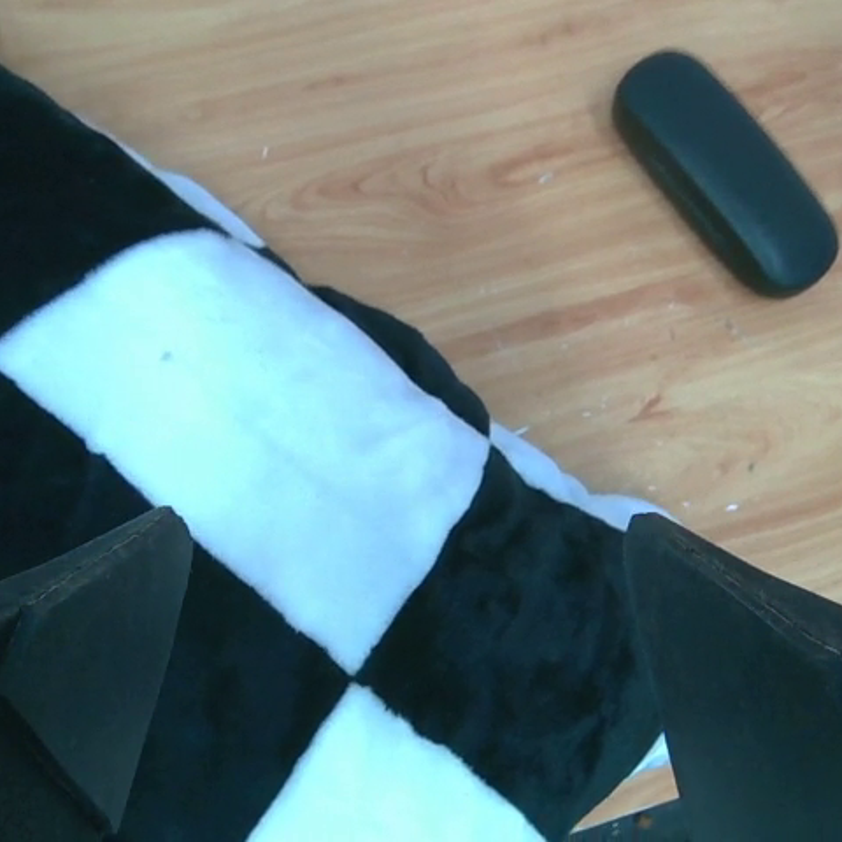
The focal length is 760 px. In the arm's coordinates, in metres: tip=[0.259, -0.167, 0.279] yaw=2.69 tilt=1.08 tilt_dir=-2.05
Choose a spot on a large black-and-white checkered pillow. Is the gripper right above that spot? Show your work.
Large black-and-white checkered pillow: pixel (4, 404)
Going straight down, the gripper lands at: (394, 547)
Error right in the image ~ -0.115 m
Error up in the image ~ 0.038 m
Image right, in the arm's axes = (cos(yaw), sin(yaw)) = (cos(2.69), sin(2.69)) = (-0.900, 0.436)
Image up, in the arm's axes = (-sin(yaw), cos(yaw)) = (-0.436, -0.900)
Move = error right * image right + error up * image up = -0.115 * (-0.900, 0.436) + 0.038 * (-0.436, -0.900) = (0.087, -0.084) m
Target = tip + move = (0.259, -0.167) + (0.087, -0.084) = (0.346, -0.251) m
Distance to move = sqrt(0.087**2 + (-0.084)**2) = 0.121 m
Lined up (within 0.02 m)? 0.121 >= 0.02, so no
